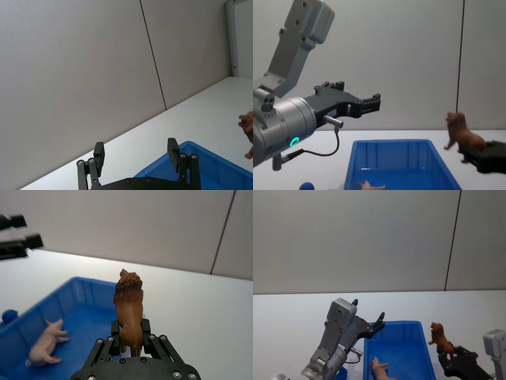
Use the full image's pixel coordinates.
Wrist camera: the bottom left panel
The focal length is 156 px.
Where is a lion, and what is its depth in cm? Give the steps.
Location: (128, 304)
Edge pixels: (128, 345), (128, 272)
Apparent span = 345 - 272 = 73 px
Actual span: about 7.6 cm
Distance from the camera = focal length * actual span / apparent span = 156 * 7.6 / 73 = 16.2 cm
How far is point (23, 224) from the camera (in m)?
0.253
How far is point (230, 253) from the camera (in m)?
0.465
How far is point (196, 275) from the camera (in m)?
0.507
